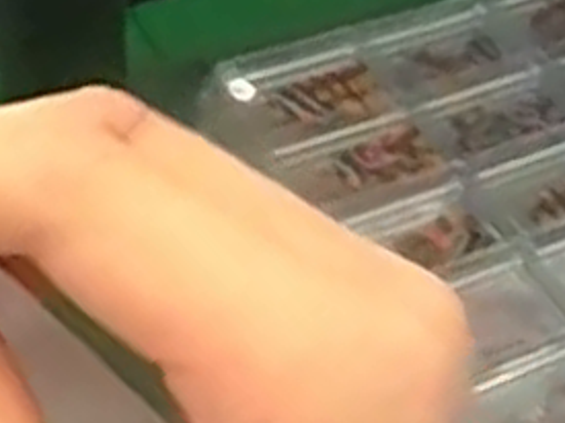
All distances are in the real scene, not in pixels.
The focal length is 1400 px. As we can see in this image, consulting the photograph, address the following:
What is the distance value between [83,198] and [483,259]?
34.4cm

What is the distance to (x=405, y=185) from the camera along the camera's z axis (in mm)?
520

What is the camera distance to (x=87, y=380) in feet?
0.72

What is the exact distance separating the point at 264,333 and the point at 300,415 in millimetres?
11

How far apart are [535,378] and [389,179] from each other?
0.10m

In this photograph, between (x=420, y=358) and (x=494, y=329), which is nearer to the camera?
(x=420, y=358)

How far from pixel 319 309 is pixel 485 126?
15.54 inches

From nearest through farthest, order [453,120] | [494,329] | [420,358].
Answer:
[420,358]
[494,329]
[453,120]

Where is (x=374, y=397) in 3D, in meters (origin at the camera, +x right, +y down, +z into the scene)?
(0.011, 0.022, 0.166)

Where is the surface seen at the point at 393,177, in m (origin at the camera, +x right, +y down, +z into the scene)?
(0.041, -0.013, 0.522)

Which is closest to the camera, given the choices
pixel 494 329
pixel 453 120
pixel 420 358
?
pixel 420 358

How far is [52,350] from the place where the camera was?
0.22 metres

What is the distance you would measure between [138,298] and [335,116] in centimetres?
37.6

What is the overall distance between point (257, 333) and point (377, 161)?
364mm

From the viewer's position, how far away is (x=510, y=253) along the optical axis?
500 millimetres

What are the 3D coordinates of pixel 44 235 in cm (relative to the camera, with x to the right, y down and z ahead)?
(-2.9, 0.3, 16.9)

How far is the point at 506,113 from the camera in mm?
558

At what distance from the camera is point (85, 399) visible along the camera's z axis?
8.55 inches

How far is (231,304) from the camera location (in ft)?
0.55

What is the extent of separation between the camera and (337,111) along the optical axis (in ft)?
1.78

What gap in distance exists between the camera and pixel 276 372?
0.17m
